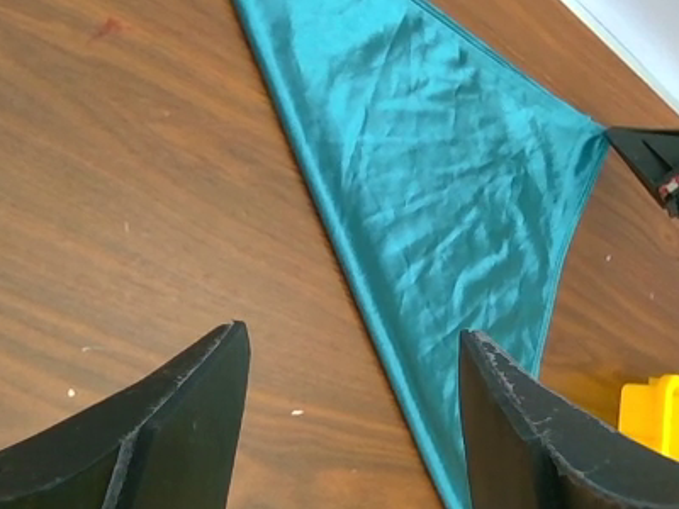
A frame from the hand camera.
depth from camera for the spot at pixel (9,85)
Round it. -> 39 centimetres
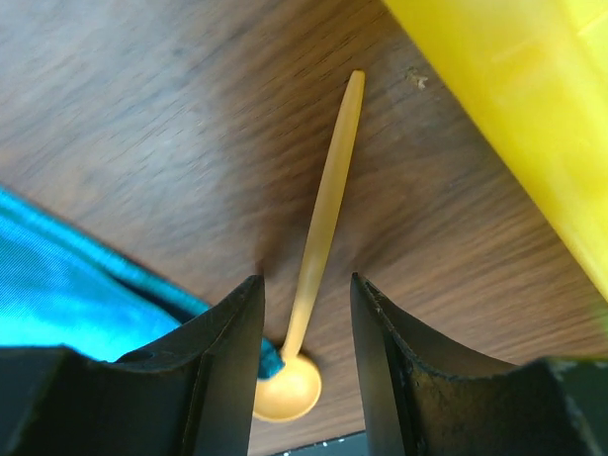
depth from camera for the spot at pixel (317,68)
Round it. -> 10 centimetres
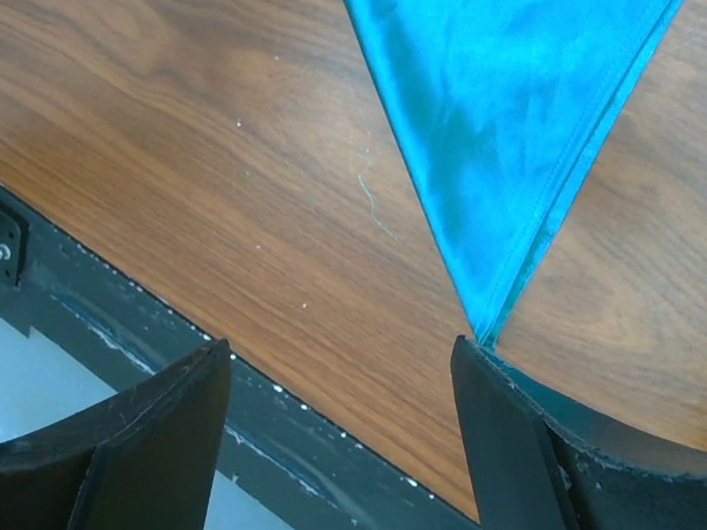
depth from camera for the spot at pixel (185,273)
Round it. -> 38 centimetres
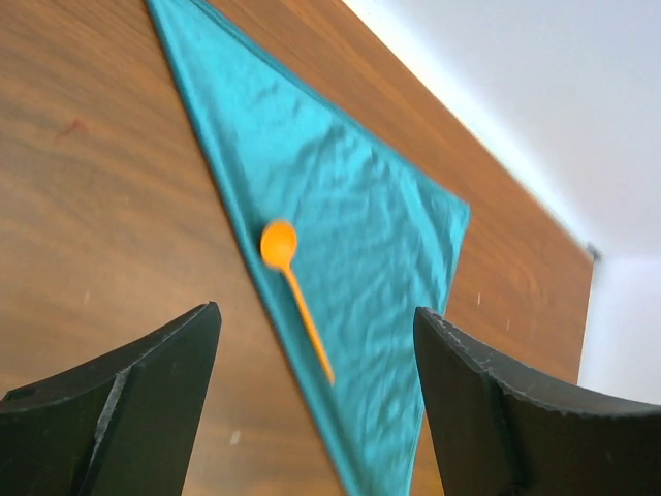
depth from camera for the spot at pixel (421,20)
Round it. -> 49 centimetres
